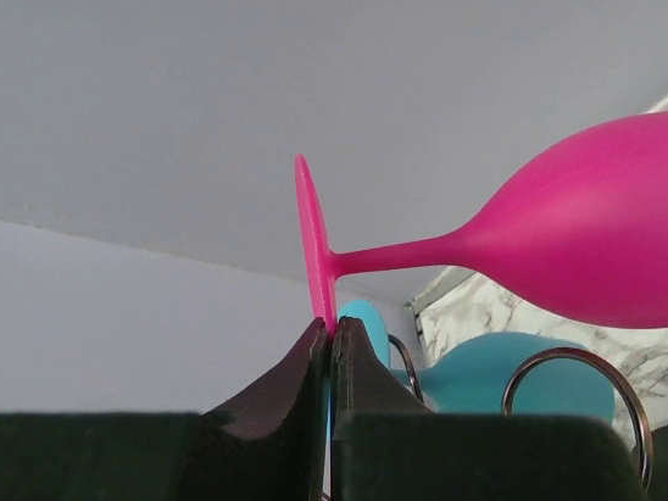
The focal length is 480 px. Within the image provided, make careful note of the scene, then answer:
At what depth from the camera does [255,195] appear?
22.04 inches

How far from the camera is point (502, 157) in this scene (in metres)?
0.543

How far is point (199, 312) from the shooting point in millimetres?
593

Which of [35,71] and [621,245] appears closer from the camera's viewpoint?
[621,245]

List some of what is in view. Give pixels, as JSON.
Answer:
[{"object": "magenta wine glass", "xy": [623, 224]}, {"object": "teal glass", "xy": [479, 377]}]

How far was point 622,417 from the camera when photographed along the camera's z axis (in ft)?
1.418

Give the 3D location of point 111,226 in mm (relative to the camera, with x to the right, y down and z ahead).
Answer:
(-257, -28, 565)

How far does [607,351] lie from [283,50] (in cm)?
42.5

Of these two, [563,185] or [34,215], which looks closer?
[563,185]

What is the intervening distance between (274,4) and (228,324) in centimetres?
37.1

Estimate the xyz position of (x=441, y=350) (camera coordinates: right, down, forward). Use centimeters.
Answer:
(15.4, 14.3, 67.0)

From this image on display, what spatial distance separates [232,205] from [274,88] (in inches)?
6.52

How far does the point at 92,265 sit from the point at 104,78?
224 mm

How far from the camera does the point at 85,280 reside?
0.542 metres

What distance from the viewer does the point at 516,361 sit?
0.264m

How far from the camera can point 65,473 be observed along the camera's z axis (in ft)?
0.102

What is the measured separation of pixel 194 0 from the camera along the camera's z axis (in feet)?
1.253

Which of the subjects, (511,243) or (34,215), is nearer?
(511,243)
